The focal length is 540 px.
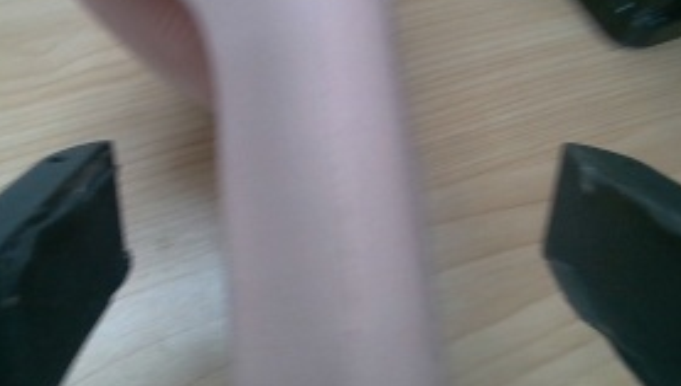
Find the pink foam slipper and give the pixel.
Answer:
(323, 193)

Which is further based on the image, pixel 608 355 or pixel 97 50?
pixel 97 50

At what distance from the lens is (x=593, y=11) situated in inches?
8.01

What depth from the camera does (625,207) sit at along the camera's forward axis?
0.083m

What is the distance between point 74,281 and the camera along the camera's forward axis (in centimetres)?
7.8

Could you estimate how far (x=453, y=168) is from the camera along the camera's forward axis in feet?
0.574

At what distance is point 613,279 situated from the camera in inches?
3.39

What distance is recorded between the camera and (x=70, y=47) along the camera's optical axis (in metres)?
0.183

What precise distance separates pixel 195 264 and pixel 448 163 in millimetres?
86

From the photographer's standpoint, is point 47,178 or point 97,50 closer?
point 47,178

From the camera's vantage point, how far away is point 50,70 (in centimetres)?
17.9

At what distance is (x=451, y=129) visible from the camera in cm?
18.1

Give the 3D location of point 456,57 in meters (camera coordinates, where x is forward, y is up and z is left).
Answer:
(0.194, 0.049, -0.041)

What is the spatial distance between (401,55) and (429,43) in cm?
1.2

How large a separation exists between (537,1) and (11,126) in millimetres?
196

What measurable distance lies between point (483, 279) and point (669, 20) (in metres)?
0.119

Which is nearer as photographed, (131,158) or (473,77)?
(131,158)

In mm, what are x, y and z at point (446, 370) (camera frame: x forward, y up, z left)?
(148, -48, -28)
